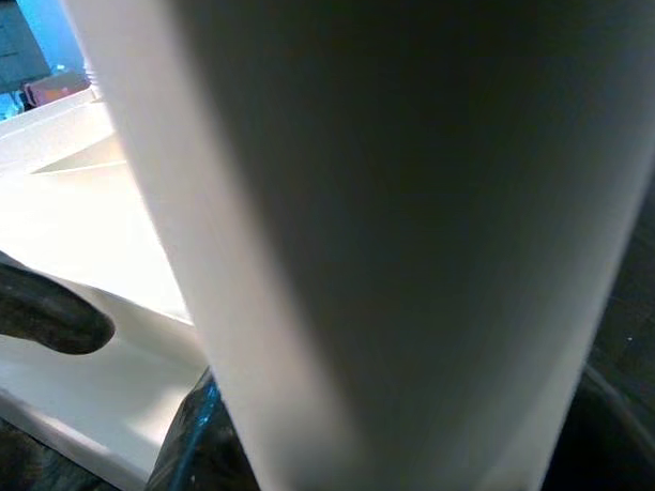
Question: Camera distance of point x=313, y=86? Tell me briefly.
Answer: The distance from the camera to point x=313, y=86 is 1.6 inches.

Question: Distance from point x=313, y=86 to point x=522, y=97? Tell me briefly.
Answer: The Euclidean distance from point x=522, y=97 to point x=313, y=86 measures 0.8 inches.

Question: Estimate the camera's range to point x=457, y=106. Tell me briefly.
Answer: In this image, the depth of point x=457, y=106 is roughly 1.6 inches.

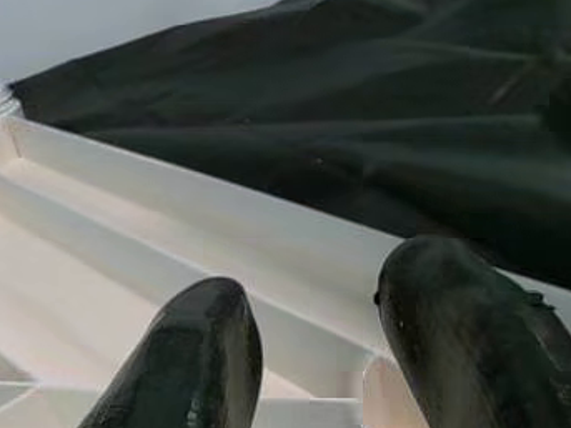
Question: Camera distance of point x=160, y=317? Tell me briefly.
Answer: The distance from the camera to point x=160, y=317 is 3.3 inches.

Question: Distance from point x=501, y=49 to point x=160, y=317? Tell me briefly.
Answer: The Euclidean distance from point x=160, y=317 to point x=501, y=49 measures 16.2 inches.

Question: Estimate the camera's range to point x=563, y=375. Tell me briefly.
Answer: In this image, the depth of point x=563, y=375 is roughly 2.6 inches.

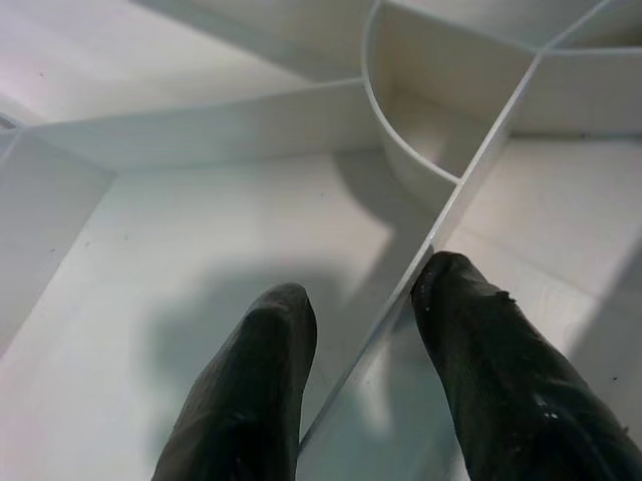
Question: Camera distance of point x=594, y=184? Tell me briefly.
Answer: The distance from the camera to point x=594, y=184 is 4.2 inches.

Question: Distance from point x=315, y=184 to point x=451, y=268? Tell me briefly.
Answer: The Euclidean distance from point x=451, y=268 to point x=315, y=184 measures 2.8 inches.

Question: Estimate the camera's range to point x=413, y=288. Tell me briefly.
Answer: In this image, the depth of point x=413, y=288 is roughly 3.8 inches.

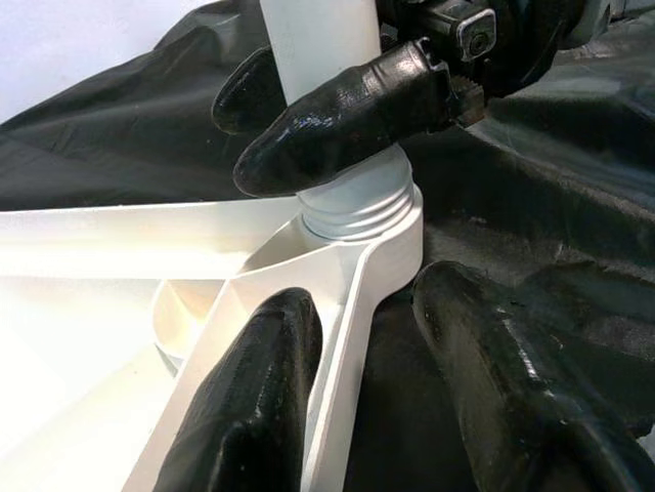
Question: Camera distance of point x=450, y=381? Tell me briefly.
Answer: The distance from the camera to point x=450, y=381 is 3.3 inches.

Question: Distance from point x=75, y=27 to point x=548, y=168? Tell me briefly.
Answer: The Euclidean distance from point x=548, y=168 to point x=75, y=27 measures 22.9 inches.

Question: Estimate the camera's range to point x=430, y=255. Tell me briefly.
Answer: In this image, the depth of point x=430, y=255 is roughly 7.4 inches.

